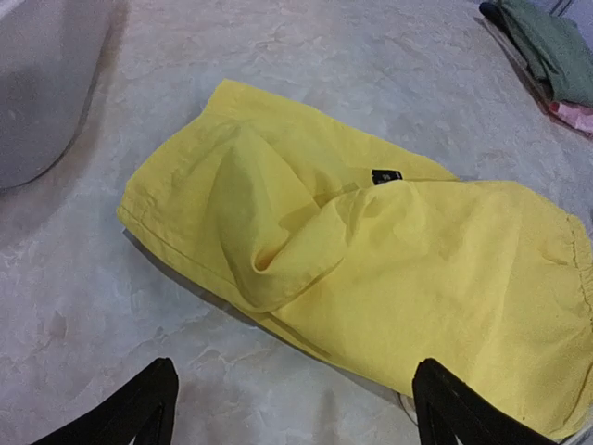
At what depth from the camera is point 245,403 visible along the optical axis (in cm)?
17.4

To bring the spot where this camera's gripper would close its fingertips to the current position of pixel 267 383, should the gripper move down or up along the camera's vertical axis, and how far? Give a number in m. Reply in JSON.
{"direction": "down", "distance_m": 0.053}

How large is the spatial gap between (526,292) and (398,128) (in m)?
0.188

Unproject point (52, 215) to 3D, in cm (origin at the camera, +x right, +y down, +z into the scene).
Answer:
(-18.5, -0.2, 19.3)

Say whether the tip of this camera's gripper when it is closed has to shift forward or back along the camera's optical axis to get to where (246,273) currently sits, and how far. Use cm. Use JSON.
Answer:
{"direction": "forward", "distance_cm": 4.6}

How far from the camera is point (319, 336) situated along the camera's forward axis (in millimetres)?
170

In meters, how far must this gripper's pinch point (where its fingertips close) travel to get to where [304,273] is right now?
0.065

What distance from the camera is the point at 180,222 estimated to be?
0.172m

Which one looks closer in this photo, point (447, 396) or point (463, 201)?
point (447, 396)

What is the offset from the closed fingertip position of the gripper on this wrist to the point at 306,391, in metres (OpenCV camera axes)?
(0.007, 0.060, 0.090)

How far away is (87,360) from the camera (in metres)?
0.163

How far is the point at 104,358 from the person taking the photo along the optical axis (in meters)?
0.167

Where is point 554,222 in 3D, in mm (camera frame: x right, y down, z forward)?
(237, 5, 220)

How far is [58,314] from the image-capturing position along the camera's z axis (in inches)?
6.67

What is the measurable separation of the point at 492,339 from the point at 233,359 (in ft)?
0.545

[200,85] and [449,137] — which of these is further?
[449,137]

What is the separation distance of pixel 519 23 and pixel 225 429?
25.27 inches

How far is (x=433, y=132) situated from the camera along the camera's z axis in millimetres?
289

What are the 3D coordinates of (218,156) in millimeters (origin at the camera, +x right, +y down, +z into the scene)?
(-44, -35, 175)

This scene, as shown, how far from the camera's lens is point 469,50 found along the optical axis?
38.0cm

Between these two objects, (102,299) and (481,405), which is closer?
(481,405)

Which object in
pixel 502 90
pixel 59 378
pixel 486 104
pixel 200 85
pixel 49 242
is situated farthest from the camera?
pixel 502 90

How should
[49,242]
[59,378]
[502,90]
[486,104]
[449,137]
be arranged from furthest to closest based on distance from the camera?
[502,90] > [486,104] > [449,137] > [49,242] > [59,378]

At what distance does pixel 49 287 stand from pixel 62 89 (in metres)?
0.143

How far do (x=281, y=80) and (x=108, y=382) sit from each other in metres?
0.285

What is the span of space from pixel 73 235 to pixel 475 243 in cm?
28.4

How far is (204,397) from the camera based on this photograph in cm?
17.1
